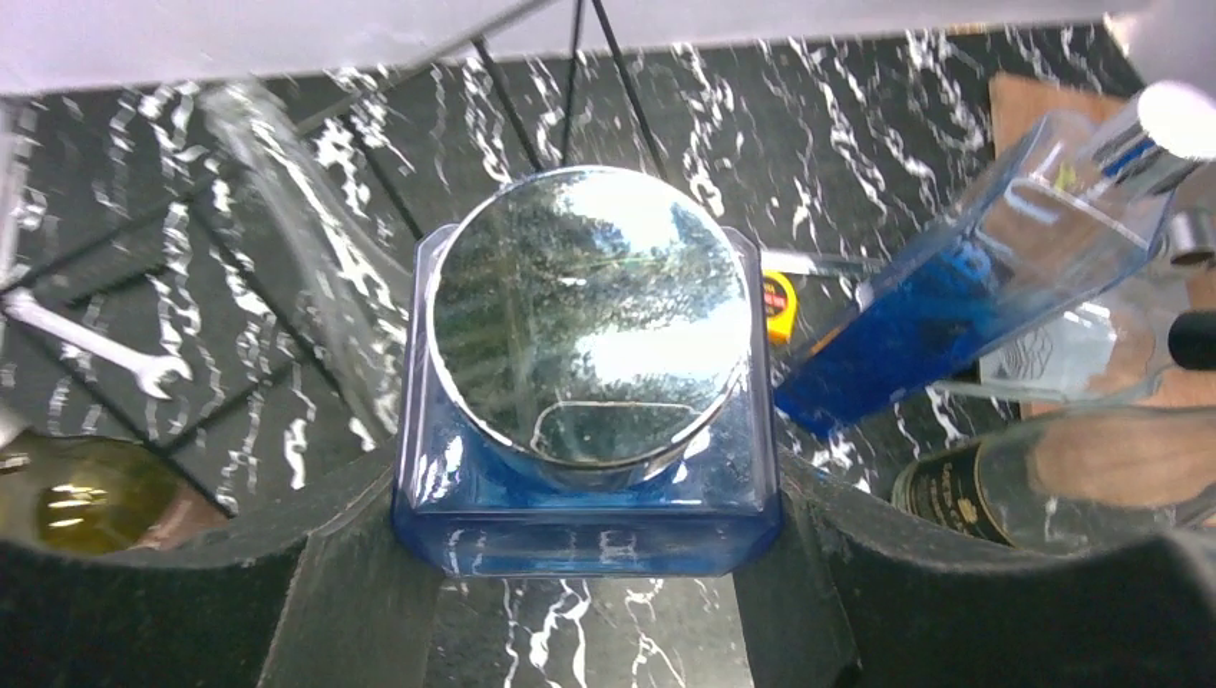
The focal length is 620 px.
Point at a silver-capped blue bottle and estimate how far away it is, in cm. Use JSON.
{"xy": [588, 457], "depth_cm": 8.2}
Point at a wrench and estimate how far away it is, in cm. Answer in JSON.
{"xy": [149, 369], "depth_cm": 44.9}
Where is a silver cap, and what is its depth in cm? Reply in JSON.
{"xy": [1155, 142], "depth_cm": 20.9}
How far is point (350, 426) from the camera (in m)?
0.450
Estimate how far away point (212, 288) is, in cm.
47.8
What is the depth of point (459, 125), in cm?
56.0
